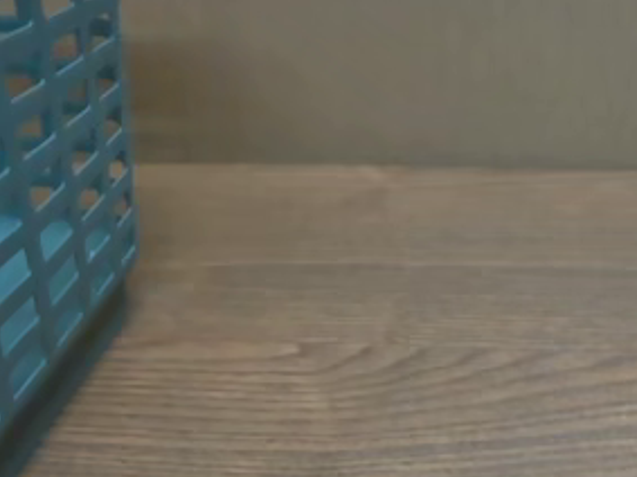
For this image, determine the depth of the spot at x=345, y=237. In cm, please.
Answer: 51.7 cm
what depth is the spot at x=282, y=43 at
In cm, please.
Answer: 60.0 cm
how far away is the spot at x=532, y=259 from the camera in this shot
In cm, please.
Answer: 47.1 cm
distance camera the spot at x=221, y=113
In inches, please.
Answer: 25.0 in
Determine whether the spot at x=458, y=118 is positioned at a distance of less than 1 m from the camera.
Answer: yes
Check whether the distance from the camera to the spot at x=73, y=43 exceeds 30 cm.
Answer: yes
